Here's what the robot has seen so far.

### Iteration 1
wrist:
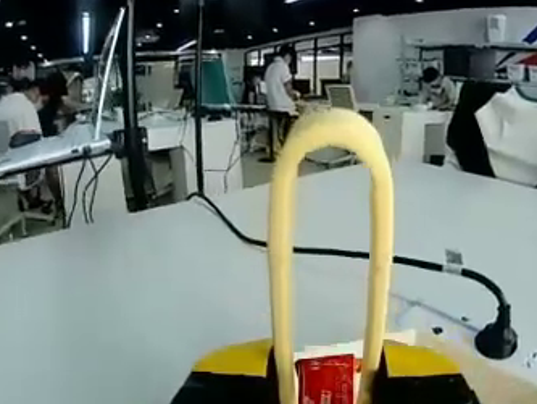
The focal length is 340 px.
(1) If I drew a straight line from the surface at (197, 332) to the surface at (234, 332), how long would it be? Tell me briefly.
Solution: Close to 0.033 m.
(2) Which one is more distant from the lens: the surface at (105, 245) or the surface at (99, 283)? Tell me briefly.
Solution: Looks like the surface at (105, 245).

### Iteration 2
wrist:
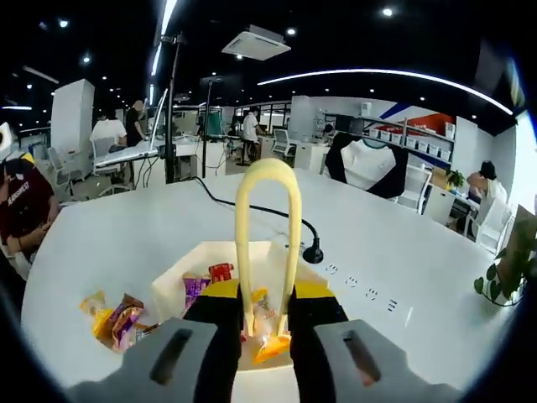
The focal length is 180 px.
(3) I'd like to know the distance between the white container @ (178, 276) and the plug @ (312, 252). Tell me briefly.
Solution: Approximately 0.209 m.
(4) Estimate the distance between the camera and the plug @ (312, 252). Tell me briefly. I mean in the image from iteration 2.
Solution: It's roughly 0.277 m from the lens.

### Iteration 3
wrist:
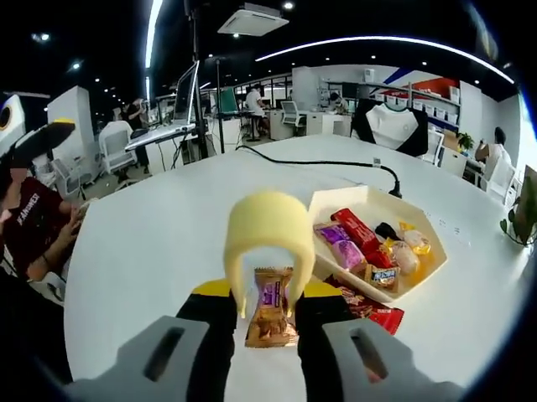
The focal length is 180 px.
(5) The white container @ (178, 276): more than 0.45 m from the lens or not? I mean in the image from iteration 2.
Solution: Nope
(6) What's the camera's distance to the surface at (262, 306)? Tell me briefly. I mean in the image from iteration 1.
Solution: Looks like 0.308 m.
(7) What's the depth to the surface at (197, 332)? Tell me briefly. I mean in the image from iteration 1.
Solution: Around 0.274 m.
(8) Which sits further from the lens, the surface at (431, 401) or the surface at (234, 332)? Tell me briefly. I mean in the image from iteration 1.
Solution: The surface at (234, 332).
